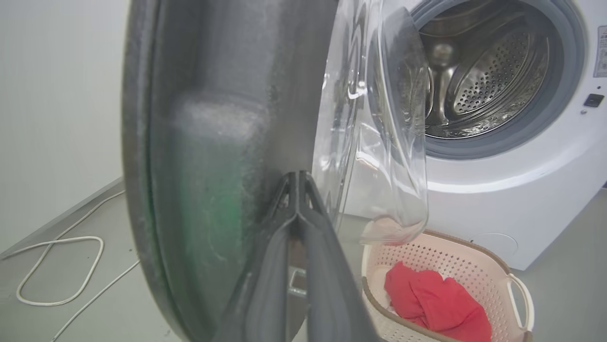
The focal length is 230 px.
pixel x=102, y=206 vs pixel x=494, y=72 nearer camera:
pixel x=494, y=72
pixel x=469, y=177 depth value (centimeters):
53.8
nearer the camera, pixel x=528, y=301 or pixel x=76, y=182:
pixel x=528, y=301
farther from lens, pixel x=542, y=209 or pixel x=480, y=90:
pixel x=480, y=90
